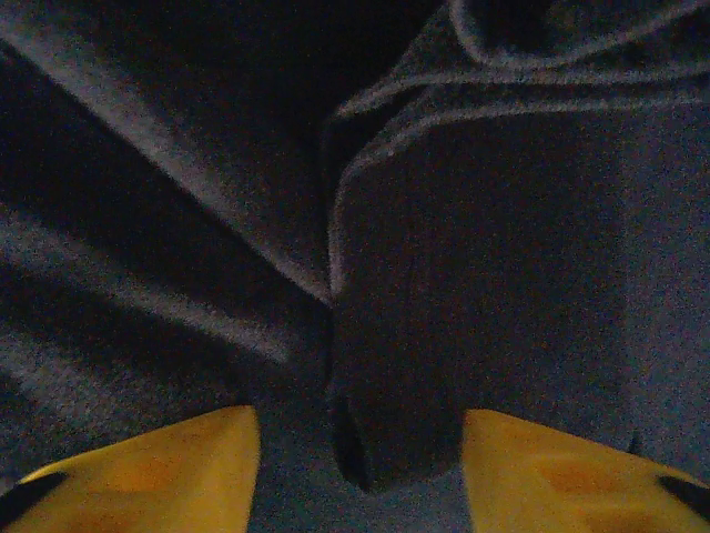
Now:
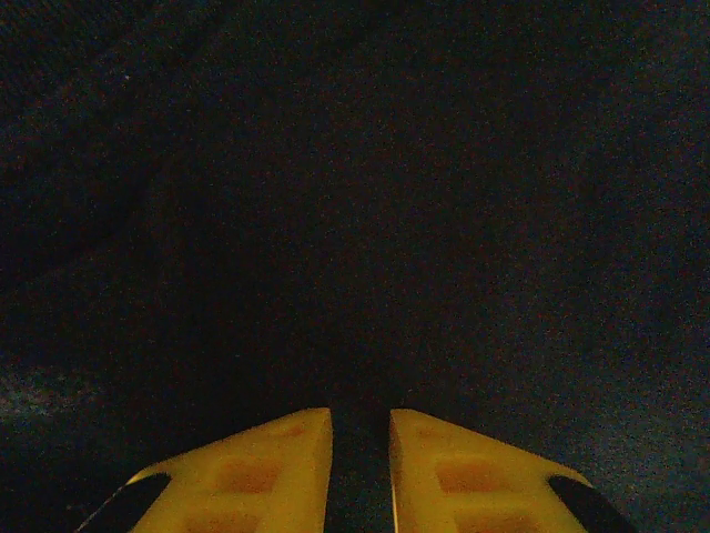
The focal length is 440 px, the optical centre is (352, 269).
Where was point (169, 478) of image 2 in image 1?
on the gripper
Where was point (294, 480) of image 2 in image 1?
on the gripper
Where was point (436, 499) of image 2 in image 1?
on the gripper
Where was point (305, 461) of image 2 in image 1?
on the gripper
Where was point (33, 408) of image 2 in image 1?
out of view
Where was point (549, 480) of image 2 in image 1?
on the gripper
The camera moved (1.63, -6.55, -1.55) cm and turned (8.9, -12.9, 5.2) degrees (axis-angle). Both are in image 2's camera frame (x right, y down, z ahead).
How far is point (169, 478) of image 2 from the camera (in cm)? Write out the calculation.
Same point in image 1: it moves with the camera, so can't triangulate
Depth by eye ~ 6.3 cm
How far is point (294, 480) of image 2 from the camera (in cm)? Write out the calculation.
Same point in image 1: it moves with the camera, so can't triangulate
Depth by eye ~ 6.3 cm
